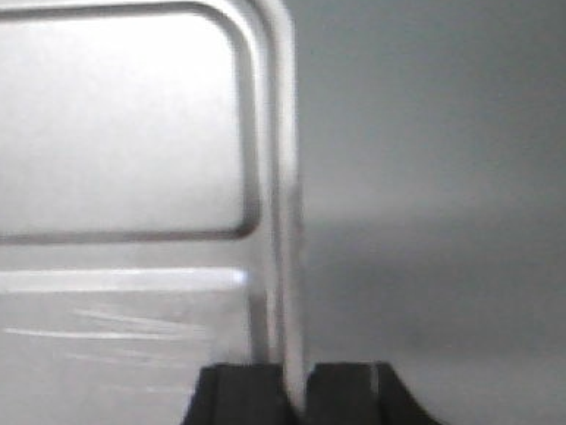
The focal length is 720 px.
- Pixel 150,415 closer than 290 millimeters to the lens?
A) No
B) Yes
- B
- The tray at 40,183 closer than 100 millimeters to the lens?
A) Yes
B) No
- B
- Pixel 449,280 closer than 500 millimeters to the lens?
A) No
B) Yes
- A
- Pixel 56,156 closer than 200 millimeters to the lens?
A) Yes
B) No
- A
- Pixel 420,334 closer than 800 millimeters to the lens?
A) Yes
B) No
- B
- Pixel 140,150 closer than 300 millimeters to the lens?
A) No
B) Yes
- B
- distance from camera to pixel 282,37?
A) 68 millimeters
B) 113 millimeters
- B
